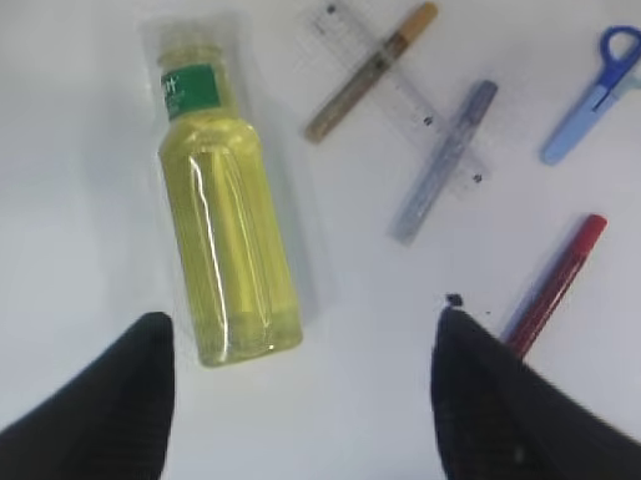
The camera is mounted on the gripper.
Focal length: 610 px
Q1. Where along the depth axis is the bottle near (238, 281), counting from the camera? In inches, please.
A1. I'd estimate 13.2 inches.

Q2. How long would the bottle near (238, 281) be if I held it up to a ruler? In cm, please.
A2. Estimated 19.7 centimeters.

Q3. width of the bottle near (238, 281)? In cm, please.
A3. Best guess: 5.6 centimeters.

